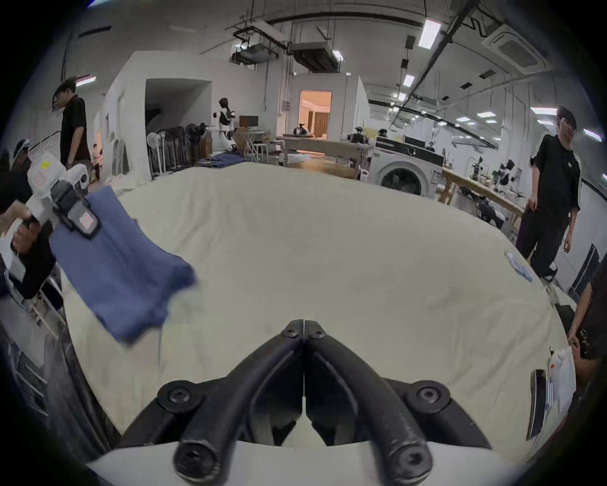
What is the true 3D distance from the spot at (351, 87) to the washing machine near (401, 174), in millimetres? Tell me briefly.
As the crow flies, the spot at (351, 87) to the washing machine near (401, 174) is 5493 mm.
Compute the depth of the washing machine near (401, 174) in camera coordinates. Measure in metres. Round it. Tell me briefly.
From the viewpoint of this photo, the washing machine near (401, 174) is 1.24 m away.
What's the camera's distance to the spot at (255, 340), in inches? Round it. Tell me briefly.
Along the camera's viewing axis, the spot at (255, 340) is 7 in out.
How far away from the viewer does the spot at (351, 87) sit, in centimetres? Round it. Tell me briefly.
The depth of the spot at (351, 87) is 426 cm.
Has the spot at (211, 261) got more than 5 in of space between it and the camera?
Yes.
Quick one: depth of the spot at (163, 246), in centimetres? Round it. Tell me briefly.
From the viewpoint of this photo, the spot at (163, 246) is 31 cm away.
